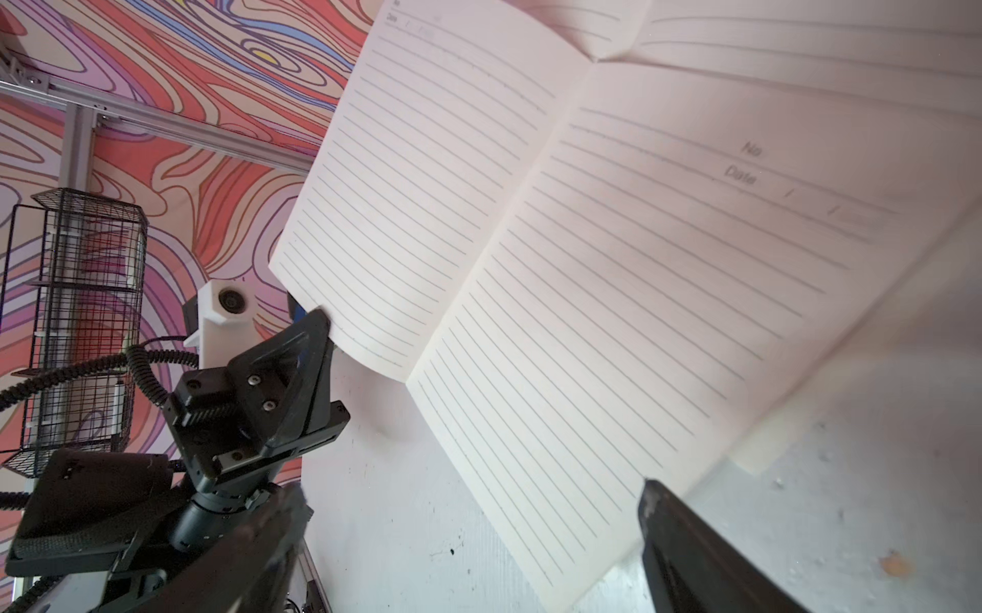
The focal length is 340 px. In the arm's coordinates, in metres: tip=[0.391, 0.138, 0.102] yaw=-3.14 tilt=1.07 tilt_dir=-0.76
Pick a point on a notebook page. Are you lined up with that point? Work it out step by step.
Notebook page: pixel (584, 239)
Going straight down, the gripper lands at: (646, 458)
Gap right in the image ≈ -0.021 m
Gap up in the image ≈ 0.098 m
Image right, in the arm's axes = (cos(yaw), sin(yaw)) = (cos(-3.14), sin(-3.14)) = (-1.000, -0.002)
Image up, in the arm's axes = (-sin(yaw), cos(yaw)) = (0.002, -1.000)
Move = gap right × image right + gap up × image up = -0.021 × (-1.000, -0.002) + 0.098 × (0.002, -1.000) = (0.021, -0.098) m
New position = tip + move = (0.391, 0.138) + (0.021, -0.098) = (0.412, 0.040) m
Length of the move = √(0.021² + (-0.098)²) = 0.100 m
Lined up (within 0.02 m)? 0.100 ≥ 0.02, so no
